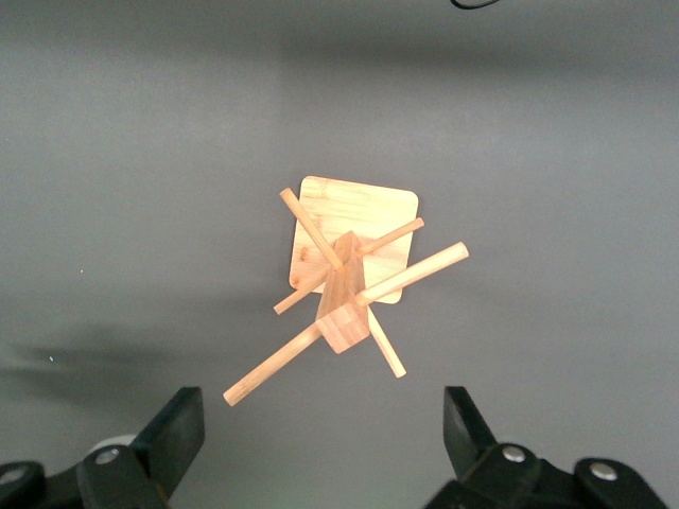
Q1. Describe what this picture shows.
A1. A wooden stand with a square base and several round pegs sticking out of its post is on a plain grey surface, with two black gripper fingers at the bottom edge of the view.

Q2. Can you tell how much farther the camera is from point (246, 130) than from the rack near (344, 285) in mm? Digits only.
A2. 273

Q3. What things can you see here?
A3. Wooden peg rack, black gripper fingers, grey surface, bit of black cable

Q4. Out of point (258, 27) and point (276, 445), which one is the farther away?
A4. point (276, 445)

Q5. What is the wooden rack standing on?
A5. A plain grey surface

